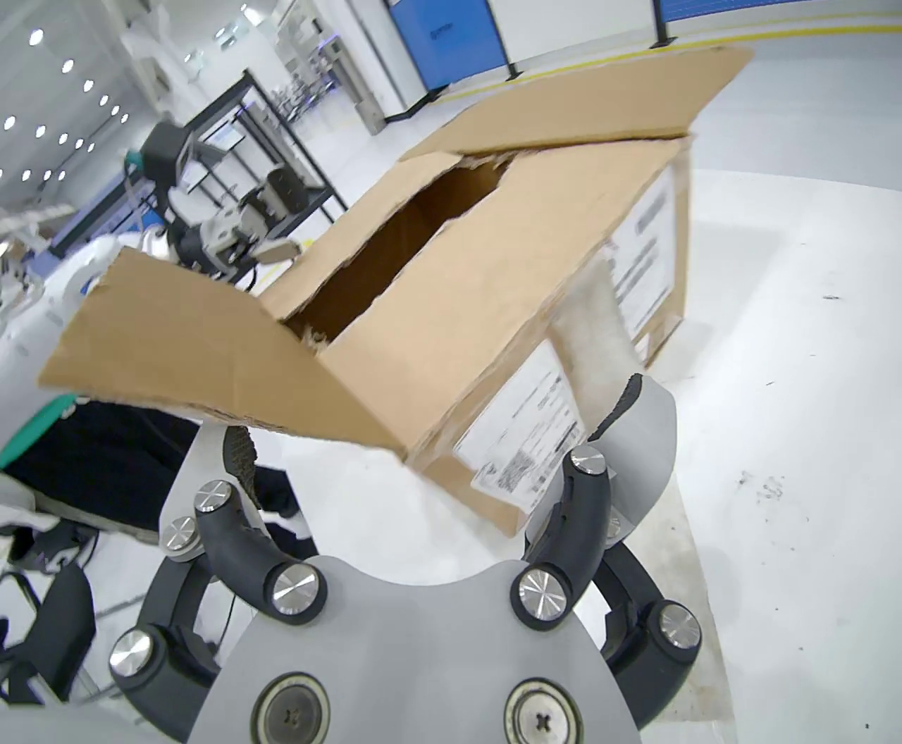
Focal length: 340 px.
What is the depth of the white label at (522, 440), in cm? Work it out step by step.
Real span ~ 8.5 cm
Edges: (482, 491), (569, 383)
Span in the image = sqrt((569 - 482)**2 + (491 - 383)**2) = 139 px
Distance from the camera = focal length * real span / span in the image = 340 * 8.5 / 139 = 20.8 cm
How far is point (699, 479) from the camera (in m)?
0.22
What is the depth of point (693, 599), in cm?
18.8
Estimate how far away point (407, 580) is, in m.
0.28
